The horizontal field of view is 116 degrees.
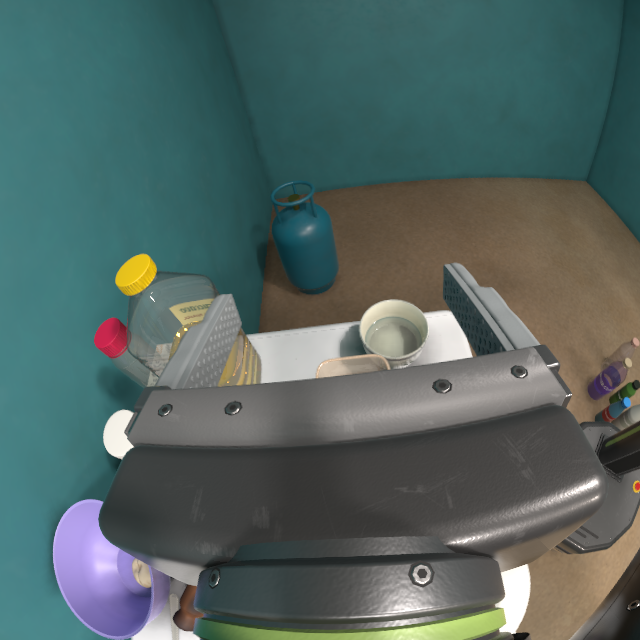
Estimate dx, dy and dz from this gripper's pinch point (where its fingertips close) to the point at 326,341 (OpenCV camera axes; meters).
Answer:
(0.002, 0.052, 0.404)

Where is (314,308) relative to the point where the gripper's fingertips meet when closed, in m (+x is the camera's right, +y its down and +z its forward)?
(-0.039, -0.048, 1.535)

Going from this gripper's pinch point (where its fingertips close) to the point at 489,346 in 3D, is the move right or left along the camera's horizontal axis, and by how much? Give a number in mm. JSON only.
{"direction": "right", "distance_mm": 52}

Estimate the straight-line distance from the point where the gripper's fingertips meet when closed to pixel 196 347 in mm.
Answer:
76

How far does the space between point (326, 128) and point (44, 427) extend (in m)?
2.222

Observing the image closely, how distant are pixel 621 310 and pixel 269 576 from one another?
226.2cm

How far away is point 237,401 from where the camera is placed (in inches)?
2.99

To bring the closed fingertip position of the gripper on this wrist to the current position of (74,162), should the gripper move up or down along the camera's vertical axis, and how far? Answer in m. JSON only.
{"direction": "up", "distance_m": 0.316}

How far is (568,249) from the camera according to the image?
5.403ft

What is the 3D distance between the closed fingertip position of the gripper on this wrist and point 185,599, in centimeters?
47.9

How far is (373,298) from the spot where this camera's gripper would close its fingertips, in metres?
1.538

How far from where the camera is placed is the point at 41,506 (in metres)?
0.306

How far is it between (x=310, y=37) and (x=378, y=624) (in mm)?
2208

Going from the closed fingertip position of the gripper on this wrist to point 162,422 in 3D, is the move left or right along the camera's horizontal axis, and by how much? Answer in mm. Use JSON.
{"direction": "left", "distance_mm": 51}

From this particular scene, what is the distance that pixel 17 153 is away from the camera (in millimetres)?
312

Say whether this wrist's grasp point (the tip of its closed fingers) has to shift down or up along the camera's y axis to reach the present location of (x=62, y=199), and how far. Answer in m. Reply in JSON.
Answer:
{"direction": "up", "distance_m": 0.222}

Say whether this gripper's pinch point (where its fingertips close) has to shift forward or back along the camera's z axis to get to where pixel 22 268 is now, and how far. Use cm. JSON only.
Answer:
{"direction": "forward", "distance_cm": 19.3}

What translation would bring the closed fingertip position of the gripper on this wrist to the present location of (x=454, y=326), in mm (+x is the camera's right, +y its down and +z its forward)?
(234, 25, 376)

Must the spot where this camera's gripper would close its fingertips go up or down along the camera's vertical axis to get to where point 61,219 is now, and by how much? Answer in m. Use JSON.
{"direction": "up", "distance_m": 0.180}

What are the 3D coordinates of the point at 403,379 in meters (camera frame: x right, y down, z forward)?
(0.020, 0.014, 0.073)
